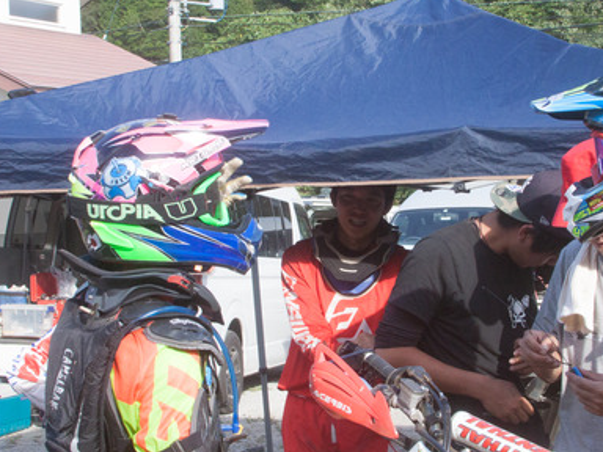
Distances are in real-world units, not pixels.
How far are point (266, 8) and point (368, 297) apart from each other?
65658 mm

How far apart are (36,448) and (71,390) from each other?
17.6 ft

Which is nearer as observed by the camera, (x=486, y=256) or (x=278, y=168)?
(x=486, y=256)

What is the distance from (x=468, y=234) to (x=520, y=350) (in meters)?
0.56

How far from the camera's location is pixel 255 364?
801cm

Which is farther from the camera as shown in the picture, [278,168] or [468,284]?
[278,168]

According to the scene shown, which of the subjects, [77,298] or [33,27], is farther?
[33,27]

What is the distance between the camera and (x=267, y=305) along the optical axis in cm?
831

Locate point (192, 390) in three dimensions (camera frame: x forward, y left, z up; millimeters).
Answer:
(1947, 256, -388)

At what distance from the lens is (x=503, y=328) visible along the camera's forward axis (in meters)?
3.11

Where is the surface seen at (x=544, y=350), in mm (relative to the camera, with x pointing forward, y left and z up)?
(2711, -830, -428)

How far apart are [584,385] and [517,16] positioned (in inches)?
1161

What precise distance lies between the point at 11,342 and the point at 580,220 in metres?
6.05

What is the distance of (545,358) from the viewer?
107 inches

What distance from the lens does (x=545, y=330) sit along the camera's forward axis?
2.95 meters

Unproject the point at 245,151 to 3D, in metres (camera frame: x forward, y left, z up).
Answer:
(3.69, 0.25, 0.34)

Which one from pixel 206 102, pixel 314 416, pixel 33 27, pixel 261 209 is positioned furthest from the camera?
pixel 33 27

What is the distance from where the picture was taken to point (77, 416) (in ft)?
6.62

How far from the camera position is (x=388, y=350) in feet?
10.0

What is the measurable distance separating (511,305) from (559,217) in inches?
20.3

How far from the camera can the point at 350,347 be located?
2.40 meters

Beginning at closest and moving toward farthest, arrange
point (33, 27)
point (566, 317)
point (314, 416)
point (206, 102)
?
point (566, 317) → point (314, 416) → point (206, 102) → point (33, 27)

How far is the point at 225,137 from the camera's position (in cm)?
243
